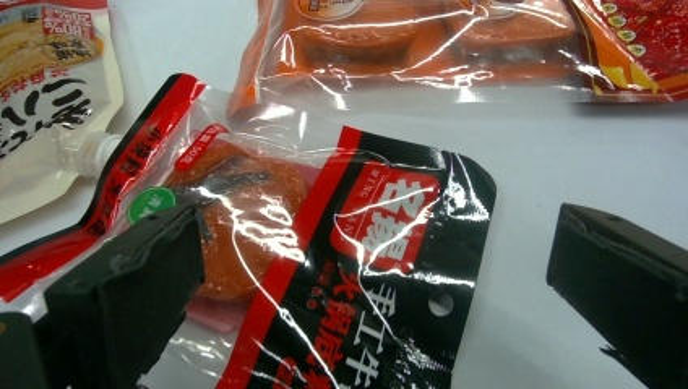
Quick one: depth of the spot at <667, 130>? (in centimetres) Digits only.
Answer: 15.9
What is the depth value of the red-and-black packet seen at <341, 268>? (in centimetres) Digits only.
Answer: 12.2
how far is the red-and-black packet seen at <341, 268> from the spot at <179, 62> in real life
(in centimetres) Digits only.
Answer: 16.4
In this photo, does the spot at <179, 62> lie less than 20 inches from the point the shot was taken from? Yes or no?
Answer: yes
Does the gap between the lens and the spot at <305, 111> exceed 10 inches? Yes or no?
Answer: no
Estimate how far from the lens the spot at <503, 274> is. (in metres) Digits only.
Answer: 0.130
